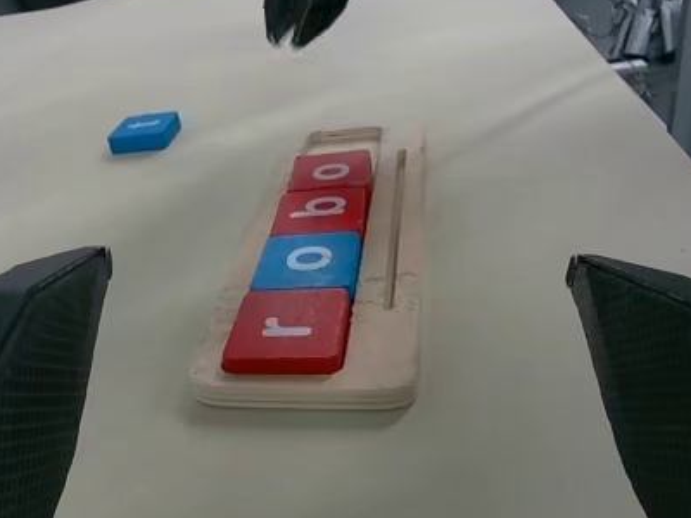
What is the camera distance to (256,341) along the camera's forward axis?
199mm

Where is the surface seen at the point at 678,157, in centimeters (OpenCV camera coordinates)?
(13.6, -4.2, 28.6)

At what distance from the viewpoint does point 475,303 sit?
224 millimetres

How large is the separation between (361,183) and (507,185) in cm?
6.1

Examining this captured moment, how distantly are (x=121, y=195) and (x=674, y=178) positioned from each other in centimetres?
24.4

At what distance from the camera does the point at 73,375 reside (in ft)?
0.275

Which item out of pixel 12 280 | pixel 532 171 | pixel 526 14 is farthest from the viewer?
pixel 526 14

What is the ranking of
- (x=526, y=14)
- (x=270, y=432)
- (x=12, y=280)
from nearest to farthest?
1. (x=12, y=280)
2. (x=270, y=432)
3. (x=526, y=14)

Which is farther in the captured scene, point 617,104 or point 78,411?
point 617,104

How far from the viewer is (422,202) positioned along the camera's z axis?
273mm

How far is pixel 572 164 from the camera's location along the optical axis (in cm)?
29.2

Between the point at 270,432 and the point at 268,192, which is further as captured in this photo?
the point at 268,192

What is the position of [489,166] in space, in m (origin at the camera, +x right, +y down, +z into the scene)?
(0.062, -0.041, 0.301)

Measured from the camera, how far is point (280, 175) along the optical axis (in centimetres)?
31.3

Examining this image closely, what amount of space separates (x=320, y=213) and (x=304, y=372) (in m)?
0.084

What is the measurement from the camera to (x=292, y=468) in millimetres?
176

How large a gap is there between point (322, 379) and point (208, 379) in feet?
0.113

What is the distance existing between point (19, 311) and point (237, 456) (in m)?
0.121

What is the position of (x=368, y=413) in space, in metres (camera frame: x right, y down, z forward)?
(0.006, 0.042, 0.189)

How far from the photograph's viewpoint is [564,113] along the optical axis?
13.28 inches

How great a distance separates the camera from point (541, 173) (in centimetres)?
29.0

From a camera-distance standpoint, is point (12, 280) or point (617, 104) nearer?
point (12, 280)

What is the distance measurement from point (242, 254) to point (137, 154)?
5.65 inches
